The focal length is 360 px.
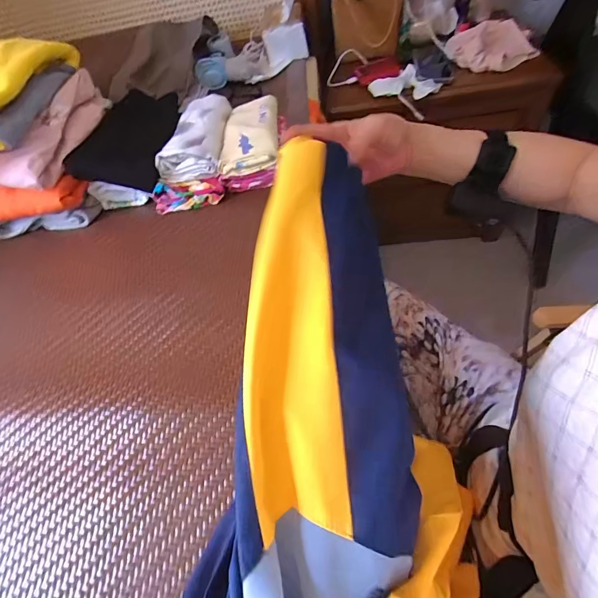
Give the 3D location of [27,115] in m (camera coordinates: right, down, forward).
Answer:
(-0.452, -0.305, 0.595)

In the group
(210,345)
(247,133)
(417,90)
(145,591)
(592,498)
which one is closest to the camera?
(592,498)

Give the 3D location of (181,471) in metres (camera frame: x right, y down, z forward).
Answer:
(-0.118, 0.175, 0.361)

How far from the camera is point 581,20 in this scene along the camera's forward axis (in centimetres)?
85.8

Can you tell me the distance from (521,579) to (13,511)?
0.515 meters

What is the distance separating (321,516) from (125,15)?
4.251ft

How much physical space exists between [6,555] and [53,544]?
49 mm

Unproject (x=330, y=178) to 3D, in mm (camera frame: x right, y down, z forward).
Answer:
(28, -108, 320)

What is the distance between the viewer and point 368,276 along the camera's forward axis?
0.893 feet

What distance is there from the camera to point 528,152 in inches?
15.27

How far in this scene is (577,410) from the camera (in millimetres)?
243

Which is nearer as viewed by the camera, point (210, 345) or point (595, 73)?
point (210, 345)

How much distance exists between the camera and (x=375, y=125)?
14.53 inches

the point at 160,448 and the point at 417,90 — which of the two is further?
the point at 417,90

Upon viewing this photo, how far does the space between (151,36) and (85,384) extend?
0.772 m

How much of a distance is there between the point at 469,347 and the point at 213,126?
21.45 inches

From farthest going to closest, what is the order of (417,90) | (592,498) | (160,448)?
1. (417,90)
2. (160,448)
3. (592,498)

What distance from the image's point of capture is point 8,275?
64.7 cm

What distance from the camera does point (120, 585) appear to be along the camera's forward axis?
1.026 ft

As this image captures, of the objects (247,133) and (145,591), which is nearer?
(145,591)

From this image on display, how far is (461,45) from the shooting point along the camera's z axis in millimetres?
782

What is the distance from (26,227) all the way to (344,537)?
74.6cm

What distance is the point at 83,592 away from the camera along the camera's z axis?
0.313m
